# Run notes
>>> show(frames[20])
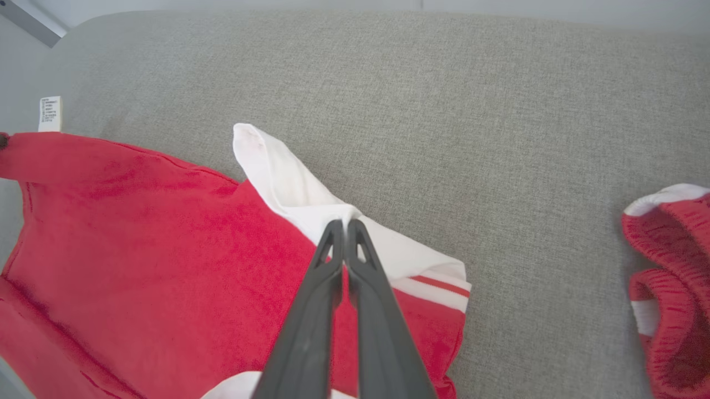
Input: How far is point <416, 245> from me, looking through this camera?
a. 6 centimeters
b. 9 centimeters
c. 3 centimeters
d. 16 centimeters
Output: d.
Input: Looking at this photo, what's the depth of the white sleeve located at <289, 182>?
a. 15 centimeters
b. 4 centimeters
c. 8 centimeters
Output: a.
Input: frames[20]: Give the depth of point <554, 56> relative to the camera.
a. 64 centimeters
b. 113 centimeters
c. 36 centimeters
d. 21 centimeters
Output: d.
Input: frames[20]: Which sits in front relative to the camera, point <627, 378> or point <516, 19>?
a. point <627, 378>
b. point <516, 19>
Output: a.
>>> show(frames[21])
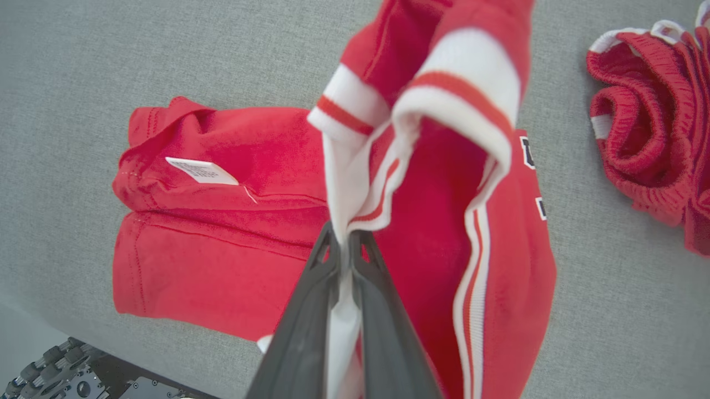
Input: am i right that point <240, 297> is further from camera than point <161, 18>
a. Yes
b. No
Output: b.
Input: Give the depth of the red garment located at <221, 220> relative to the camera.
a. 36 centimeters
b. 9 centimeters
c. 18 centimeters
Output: c.
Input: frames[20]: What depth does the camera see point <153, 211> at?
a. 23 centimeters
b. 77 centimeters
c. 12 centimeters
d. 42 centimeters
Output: a.
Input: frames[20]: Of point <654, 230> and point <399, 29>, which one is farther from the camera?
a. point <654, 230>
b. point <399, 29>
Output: b.
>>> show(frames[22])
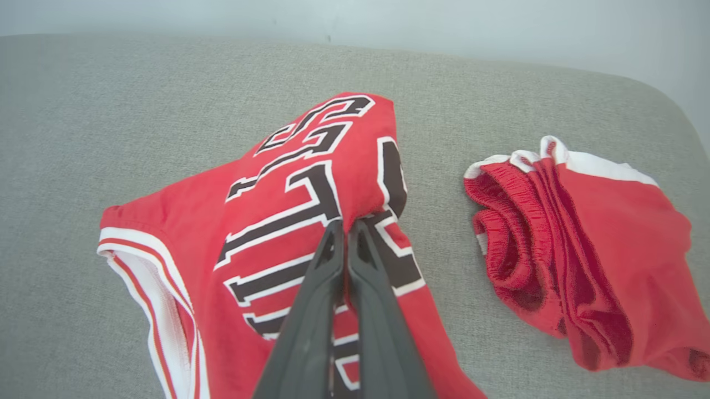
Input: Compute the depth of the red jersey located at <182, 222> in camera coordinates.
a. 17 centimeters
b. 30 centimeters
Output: a.
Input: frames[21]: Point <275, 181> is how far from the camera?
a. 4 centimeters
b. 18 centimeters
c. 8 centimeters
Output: b.
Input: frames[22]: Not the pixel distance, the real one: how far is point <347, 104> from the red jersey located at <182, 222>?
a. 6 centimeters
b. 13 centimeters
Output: b.
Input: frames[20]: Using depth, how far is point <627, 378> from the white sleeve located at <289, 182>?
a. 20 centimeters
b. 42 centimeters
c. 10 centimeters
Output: a.
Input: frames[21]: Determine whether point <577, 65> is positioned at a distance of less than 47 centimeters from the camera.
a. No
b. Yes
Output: b.
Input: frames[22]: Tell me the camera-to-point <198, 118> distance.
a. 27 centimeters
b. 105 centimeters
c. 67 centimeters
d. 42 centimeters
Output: a.
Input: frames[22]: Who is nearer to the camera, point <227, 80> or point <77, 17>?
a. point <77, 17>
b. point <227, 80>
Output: b.
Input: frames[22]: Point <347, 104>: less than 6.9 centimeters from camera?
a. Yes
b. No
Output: b.
